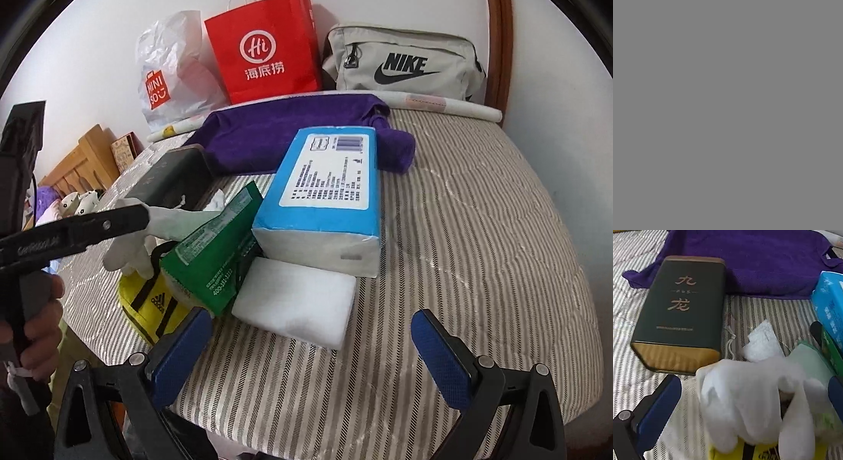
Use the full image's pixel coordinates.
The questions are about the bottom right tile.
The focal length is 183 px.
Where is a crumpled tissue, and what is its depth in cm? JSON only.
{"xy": [763, 341], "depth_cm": 20.4}
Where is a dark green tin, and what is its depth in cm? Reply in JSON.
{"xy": [683, 312], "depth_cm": 14.6}
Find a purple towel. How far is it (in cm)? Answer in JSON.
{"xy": [755, 252], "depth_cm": 32.6}
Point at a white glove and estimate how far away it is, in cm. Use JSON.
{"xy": [755, 398], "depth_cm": 10.5}
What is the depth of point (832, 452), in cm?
15.2
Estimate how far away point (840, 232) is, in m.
0.432
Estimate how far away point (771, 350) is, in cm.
20.0
